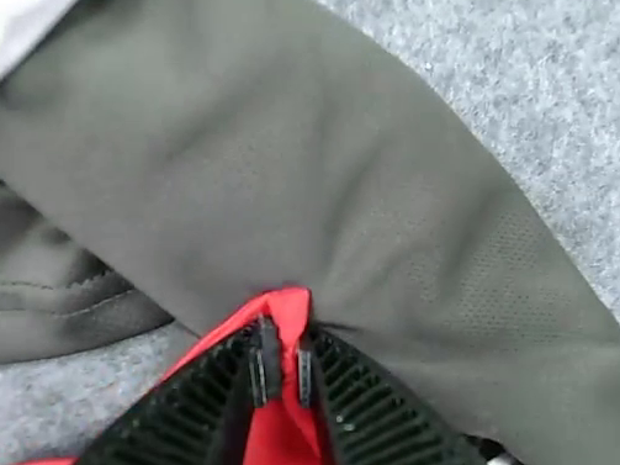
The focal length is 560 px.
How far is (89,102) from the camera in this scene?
12.1cm

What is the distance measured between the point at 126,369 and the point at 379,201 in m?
0.077

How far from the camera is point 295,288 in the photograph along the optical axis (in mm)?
136

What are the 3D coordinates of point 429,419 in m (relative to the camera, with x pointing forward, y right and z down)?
(0.095, 0.020, 0.032)

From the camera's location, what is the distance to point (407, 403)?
0.323 feet

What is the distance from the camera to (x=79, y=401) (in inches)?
5.51

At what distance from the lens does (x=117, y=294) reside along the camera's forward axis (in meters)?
0.138

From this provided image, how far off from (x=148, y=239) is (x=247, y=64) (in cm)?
4.6

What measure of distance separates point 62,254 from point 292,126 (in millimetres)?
62

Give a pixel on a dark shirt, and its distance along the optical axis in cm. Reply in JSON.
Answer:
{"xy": [296, 176], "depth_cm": 13.1}

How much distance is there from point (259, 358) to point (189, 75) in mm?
64

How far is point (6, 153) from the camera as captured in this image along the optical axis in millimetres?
124

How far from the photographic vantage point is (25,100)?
121 millimetres

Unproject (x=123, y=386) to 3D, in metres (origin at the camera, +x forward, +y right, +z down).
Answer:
(0.142, -0.047, 0.039)

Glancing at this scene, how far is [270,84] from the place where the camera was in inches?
5.04
